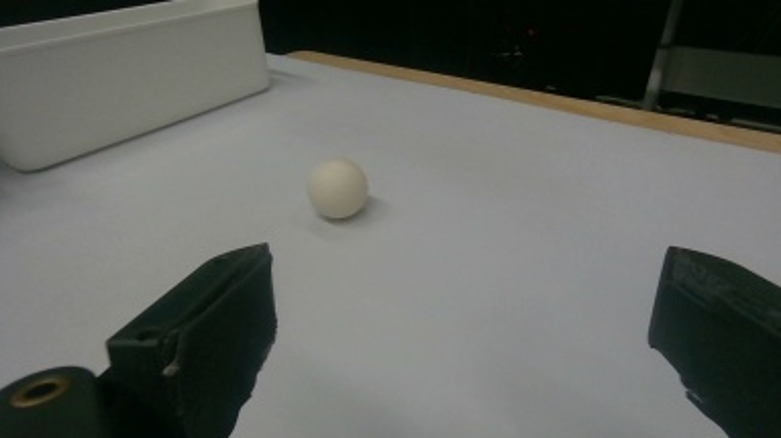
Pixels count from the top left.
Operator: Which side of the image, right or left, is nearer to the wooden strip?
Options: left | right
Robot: right
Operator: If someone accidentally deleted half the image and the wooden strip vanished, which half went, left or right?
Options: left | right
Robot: right
